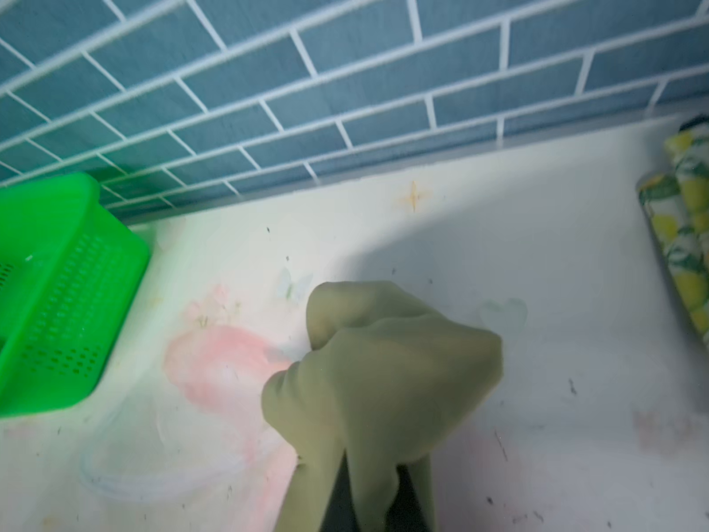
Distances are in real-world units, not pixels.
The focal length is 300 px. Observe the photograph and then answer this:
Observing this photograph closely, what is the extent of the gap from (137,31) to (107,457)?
369mm

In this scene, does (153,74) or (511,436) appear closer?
(511,436)

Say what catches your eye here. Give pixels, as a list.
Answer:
- khaki cloth (387,369)
- green mesh basket (6,300)

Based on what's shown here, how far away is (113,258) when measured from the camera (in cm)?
36.1

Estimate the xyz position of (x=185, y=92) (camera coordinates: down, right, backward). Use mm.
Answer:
(-154, -161, -296)

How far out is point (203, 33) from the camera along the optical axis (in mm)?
247

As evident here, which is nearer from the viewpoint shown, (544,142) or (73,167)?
(544,142)

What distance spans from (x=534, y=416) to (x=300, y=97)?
31.0 cm

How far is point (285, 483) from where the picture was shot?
233mm

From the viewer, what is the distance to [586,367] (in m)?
0.19

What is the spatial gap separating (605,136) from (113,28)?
16.37 inches

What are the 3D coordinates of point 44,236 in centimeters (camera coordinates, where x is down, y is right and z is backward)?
(-4.2, -46.5, -46.8)

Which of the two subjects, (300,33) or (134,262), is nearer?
(300,33)

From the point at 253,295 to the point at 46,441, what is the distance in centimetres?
29.0

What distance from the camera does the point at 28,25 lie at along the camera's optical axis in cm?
25.7

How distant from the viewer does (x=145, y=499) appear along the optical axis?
273 millimetres

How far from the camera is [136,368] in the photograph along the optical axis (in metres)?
0.34

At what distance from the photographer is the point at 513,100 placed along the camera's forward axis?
268 millimetres
